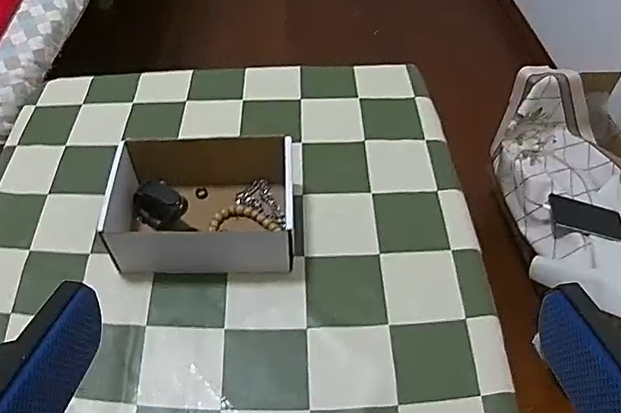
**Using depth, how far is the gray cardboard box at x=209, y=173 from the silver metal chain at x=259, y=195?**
5.9 centimeters

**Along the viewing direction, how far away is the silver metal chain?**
56.6 centimeters

